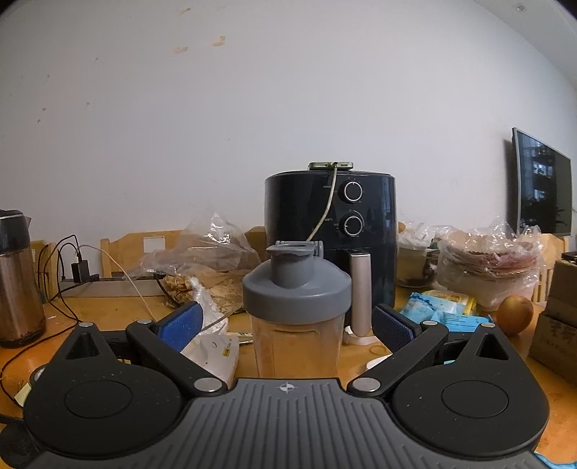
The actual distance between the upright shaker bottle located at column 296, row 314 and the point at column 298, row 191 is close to 285 millimetres.
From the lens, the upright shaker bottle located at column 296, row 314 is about 188 millimetres away.
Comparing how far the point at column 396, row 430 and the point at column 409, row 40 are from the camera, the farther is the point at column 409, row 40.
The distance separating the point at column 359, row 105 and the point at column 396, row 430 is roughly 999 millimetres.
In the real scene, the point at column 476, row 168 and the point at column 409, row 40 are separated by 656 millimetres, point to point.
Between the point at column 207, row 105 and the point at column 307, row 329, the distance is 826 millimetres.
